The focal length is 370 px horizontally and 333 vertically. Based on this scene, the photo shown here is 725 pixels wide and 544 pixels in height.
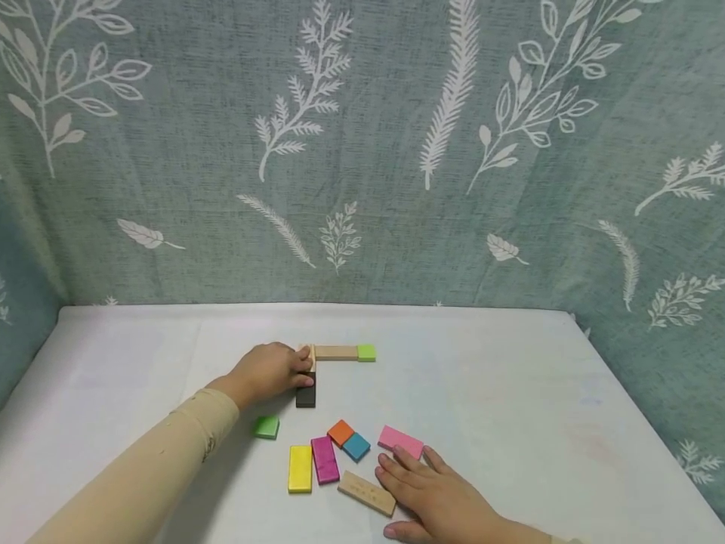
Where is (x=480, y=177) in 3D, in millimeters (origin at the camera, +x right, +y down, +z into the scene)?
(187, -168, 603)

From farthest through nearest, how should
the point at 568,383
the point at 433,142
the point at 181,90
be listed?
the point at 568,383
the point at 433,142
the point at 181,90

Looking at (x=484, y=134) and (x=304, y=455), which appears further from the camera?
(x=484, y=134)

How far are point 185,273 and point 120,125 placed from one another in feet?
0.907

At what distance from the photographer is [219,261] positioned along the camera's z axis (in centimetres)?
63.7

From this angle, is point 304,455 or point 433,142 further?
point 433,142

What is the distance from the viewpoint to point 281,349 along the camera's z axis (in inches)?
21.06

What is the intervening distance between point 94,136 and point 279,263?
338mm

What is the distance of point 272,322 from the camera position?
2.209 feet

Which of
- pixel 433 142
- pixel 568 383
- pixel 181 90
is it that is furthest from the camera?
pixel 568 383

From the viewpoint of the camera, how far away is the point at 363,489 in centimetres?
47.6

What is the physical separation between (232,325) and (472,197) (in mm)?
489

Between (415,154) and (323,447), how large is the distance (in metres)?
0.493

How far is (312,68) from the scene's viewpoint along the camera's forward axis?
47.1cm

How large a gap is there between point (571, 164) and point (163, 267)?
2.335 ft

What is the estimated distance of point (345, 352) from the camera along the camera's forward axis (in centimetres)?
63.9

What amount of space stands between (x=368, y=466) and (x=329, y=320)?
28.2 centimetres

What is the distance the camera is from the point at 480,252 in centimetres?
69.5

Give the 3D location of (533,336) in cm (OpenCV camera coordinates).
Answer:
(33.0, 14.0, 73.9)

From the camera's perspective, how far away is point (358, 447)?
20.39 inches

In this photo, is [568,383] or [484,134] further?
[568,383]

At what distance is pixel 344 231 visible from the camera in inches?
24.85

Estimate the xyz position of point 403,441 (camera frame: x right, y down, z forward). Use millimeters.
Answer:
(58, 269, 529)
